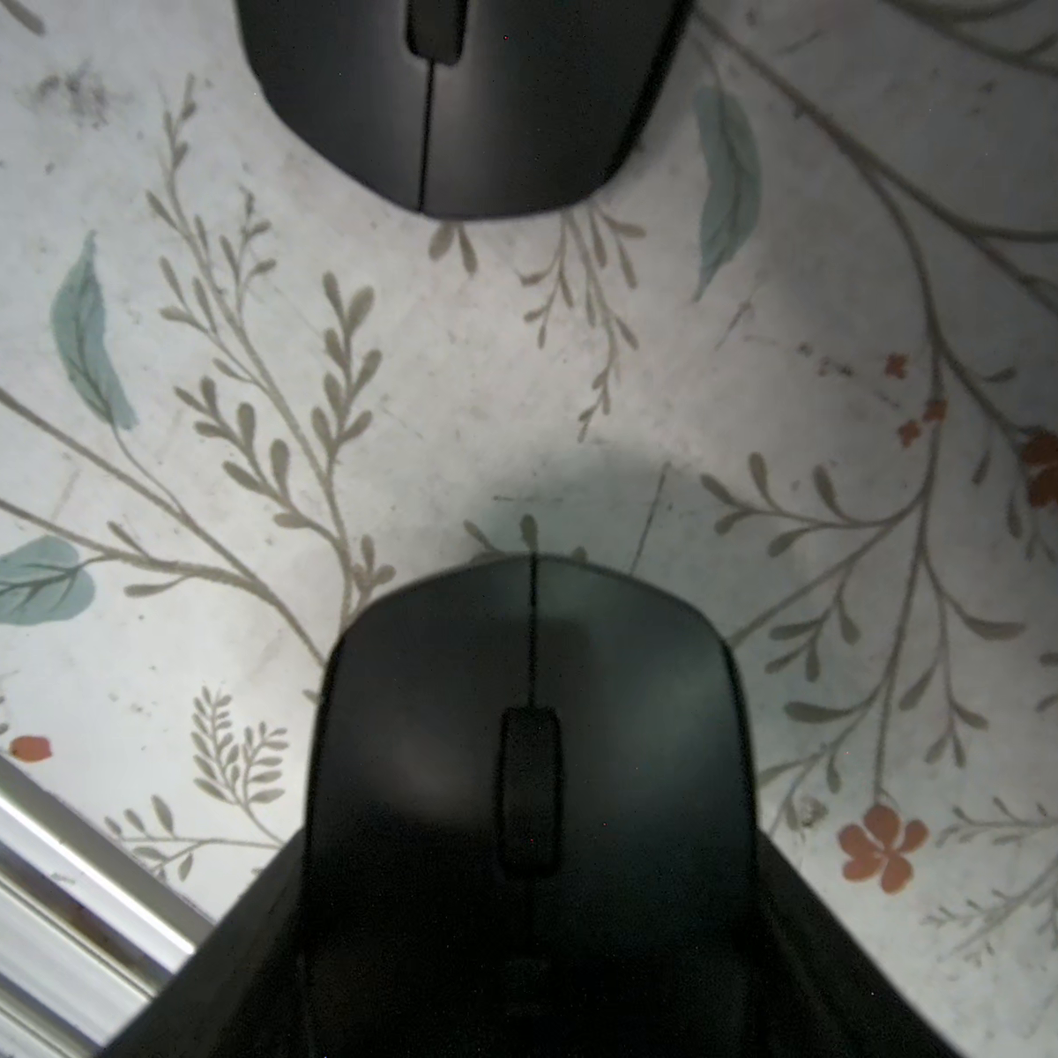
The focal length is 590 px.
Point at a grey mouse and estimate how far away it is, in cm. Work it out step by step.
Location: (476, 104)
Edge pixels: (274, 109), (649, 109)
Size in the image = 649 − 274 = 375 px
True size ≈ 4.7 cm
Depth = focal length × true size / size in the image = 590 × 4.7 / 375 = 7.4 cm
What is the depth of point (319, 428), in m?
0.098
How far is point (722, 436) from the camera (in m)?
0.096
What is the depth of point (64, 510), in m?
0.104
